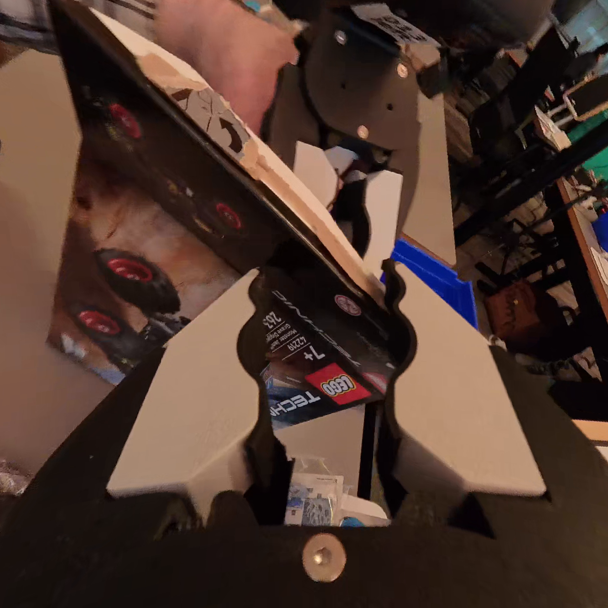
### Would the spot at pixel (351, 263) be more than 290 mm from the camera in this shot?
no

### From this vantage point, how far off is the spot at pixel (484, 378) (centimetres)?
approximately 8.1 cm

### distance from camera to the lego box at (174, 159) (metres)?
approximately 0.130 m

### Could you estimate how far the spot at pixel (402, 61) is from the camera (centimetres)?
approximately 19.1 cm

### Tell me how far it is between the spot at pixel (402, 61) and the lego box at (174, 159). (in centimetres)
approximately 13.9 cm

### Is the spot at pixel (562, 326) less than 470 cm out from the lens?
yes

